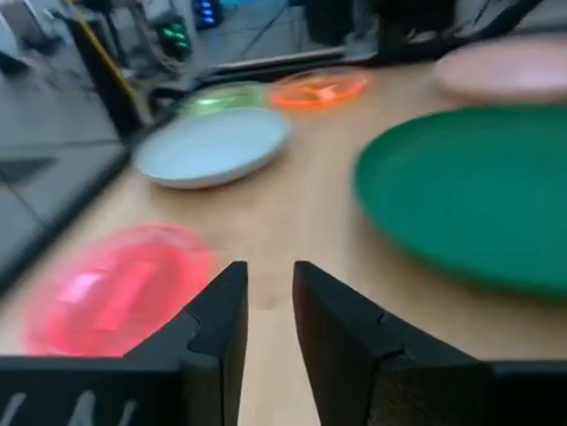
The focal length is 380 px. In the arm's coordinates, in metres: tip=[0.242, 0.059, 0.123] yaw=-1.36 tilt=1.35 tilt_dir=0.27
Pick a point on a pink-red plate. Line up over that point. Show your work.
Pink-red plate: at (119, 290)
Going straight down, the gripper lands: below the image
Gap right in the image ≈ -0.148 m
Gap up in the image ≈ 0.158 m
Image right, in the arm's axes = (cos(yaw), sin(yaw)) = (cos(-1.36), sin(-1.36)) = (0.209, -0.978)
Image up, in the arm's axes = (-sin(yaw), cos(yaw)) = (0.978, 0.209)
Move = gap right × image right + gap up × image up = -0.148 × (0.209, -0.978) + 0.158 × (0.978, 0.209) = (0.124, 0.178) m
New position = tip + move = (0.242, 0.059) + (0.124, 0.178) = (0.366, 0.237) m
Distance to move = √(0.124² + 0.178²) = 0.217 m
Already lined up (within 0.02 m)? 0.217 ≥ 0.02, so no
